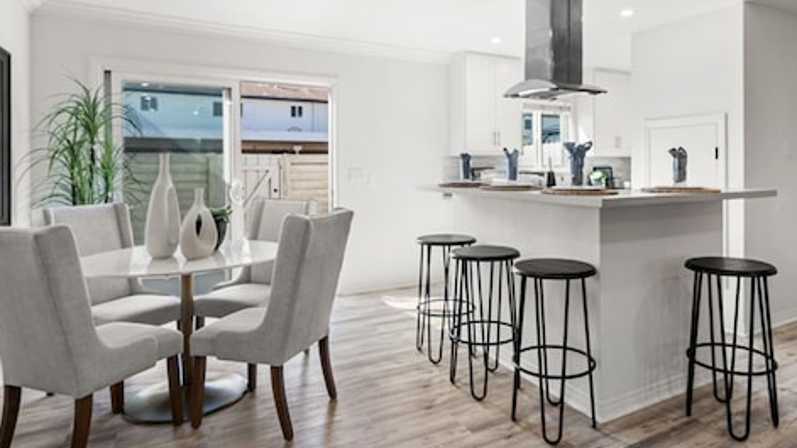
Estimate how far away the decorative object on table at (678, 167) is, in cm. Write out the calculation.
Opposite edges: (677, 146), (682, 184)
True size ≈ 20.7 cm
Size in the image = √((682 − 677)² + (184 − 146)²) = 38 px
Focal length ≈ 560 px
Depth = focal length × true size / size in the image = 560 × 20.7 / 38 = 305.1 cm
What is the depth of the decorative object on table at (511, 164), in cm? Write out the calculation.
Opposite edges: (510, 148), (514, 181)
True size ≈ 22.0 cm
Size in the image = √((514 − 510)² + (181 − 148)²) = 33 px
Depth = focal length × true size / size in the image = 560 × 22.0 / 33 = 373.3 cm
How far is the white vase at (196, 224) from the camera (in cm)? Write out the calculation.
Opposite edges: (198, 187), (198, 260)
True size ≈ 36.3 cm
Size in the image = 260 − 187 = 73 px
Depth = focal length × true size / size in the image = 560 × 36.3 / 73 = 278.5 cm
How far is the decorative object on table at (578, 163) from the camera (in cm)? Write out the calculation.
Opposite edges: (578, 143), (579, 186)
True size ≈ 24.4 cm
Size in the image = √((579 − 578)² + (186 − 143)²) = 43 px
Depth = focal length × true size / size in the image = 560 × 24.4 / 43 = 317.8 cm
